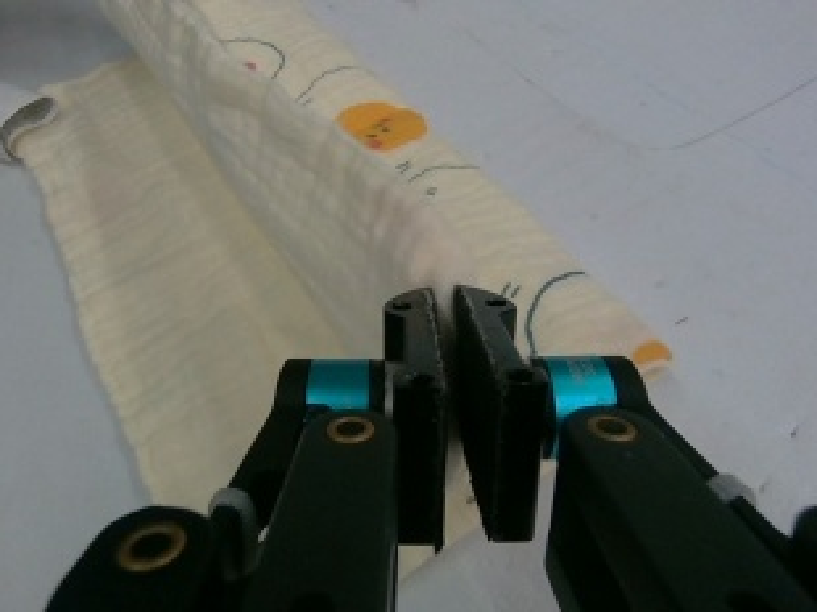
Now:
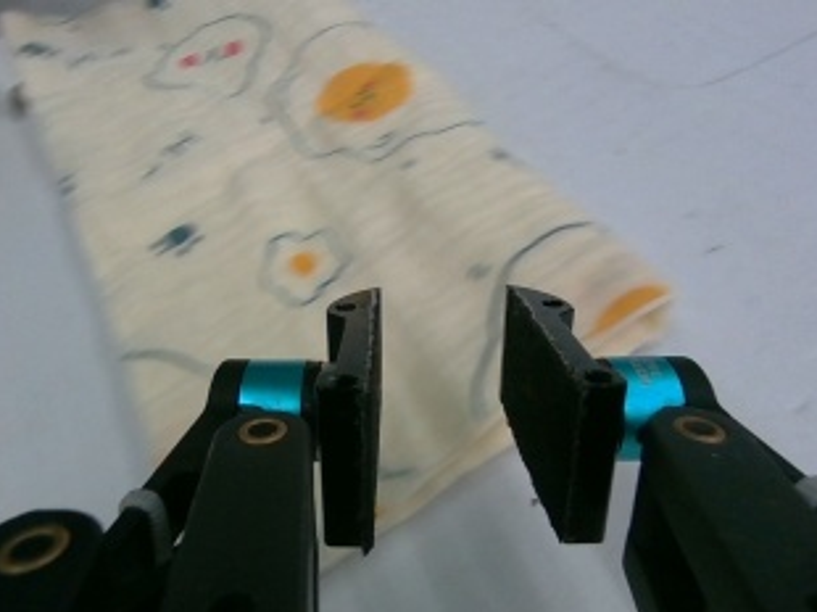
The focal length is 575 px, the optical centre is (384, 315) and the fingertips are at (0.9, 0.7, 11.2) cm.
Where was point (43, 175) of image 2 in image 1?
[38, 226]
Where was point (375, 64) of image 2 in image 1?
[390, 106]
